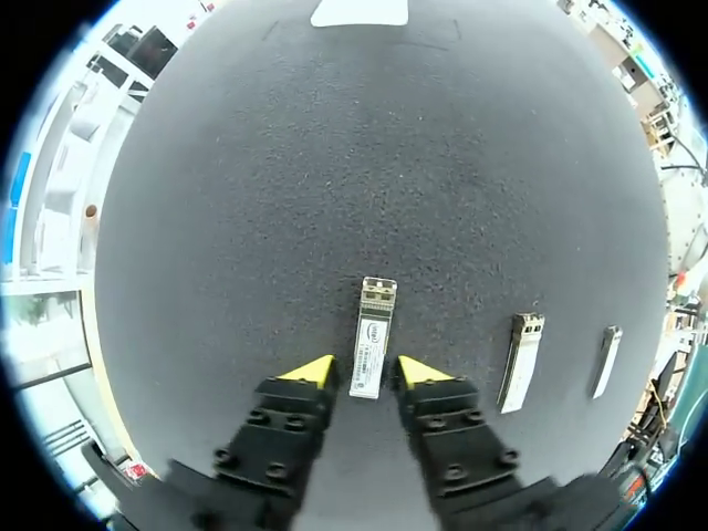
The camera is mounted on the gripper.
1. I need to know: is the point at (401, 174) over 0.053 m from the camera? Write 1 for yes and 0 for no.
1
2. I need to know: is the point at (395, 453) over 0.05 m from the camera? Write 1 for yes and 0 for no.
1
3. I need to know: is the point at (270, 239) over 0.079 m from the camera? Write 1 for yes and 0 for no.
1
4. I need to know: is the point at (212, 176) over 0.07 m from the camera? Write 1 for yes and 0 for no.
1
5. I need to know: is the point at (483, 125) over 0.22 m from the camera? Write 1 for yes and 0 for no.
0
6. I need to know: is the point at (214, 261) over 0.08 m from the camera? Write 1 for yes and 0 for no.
1
